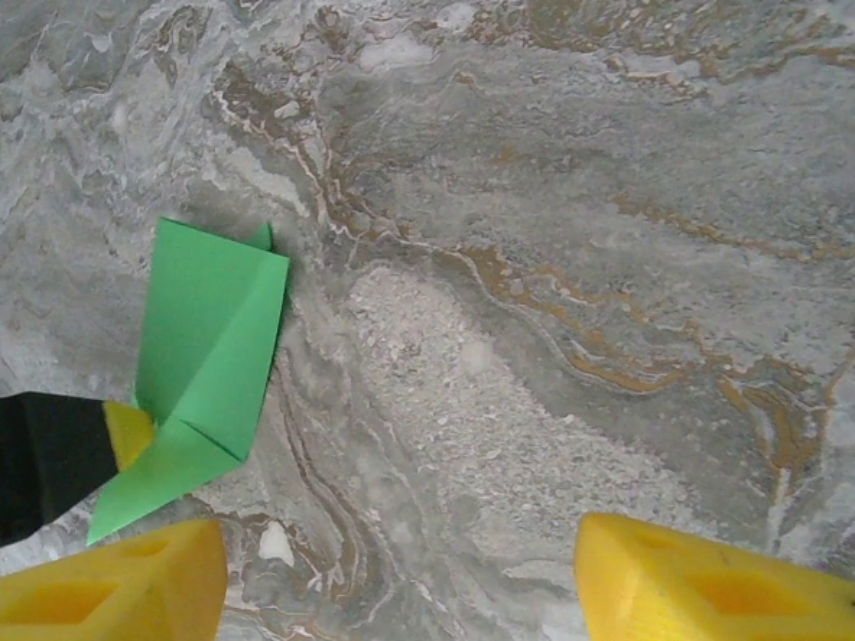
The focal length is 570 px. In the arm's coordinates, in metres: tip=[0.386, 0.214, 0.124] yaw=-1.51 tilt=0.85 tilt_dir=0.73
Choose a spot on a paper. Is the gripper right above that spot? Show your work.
Paper: at (205, 358)
Spot straight below the gripper: (591, 491)
Error right in the image ≈ -0.184 m
Error up in the image ≈ 0.058 m
Image right, in the arm's axes = (cos(yaw), sin(yaw)) = (cos(-1.51), sin(-1.51)) = (0.061, -0.998)
Image up, in the arm's axes = (-sin(yaw), cos(yaw)) = (0.998, 0.061)
Move = error right × image right + error up × image up = -0.184 × (0.061, -0.998) + 0.058 × (0.998, 0.061) = (0.047, 0.187) m
Target = tip + move = (0.386, 0.214) + (0.047, 0.187) = (0.433, 0.401) m
Distance to move = √(0.047² + 0.187²) = 0.193 m
Lined up (within 0.02 m)? 0.193 ≥ 0.02, so no
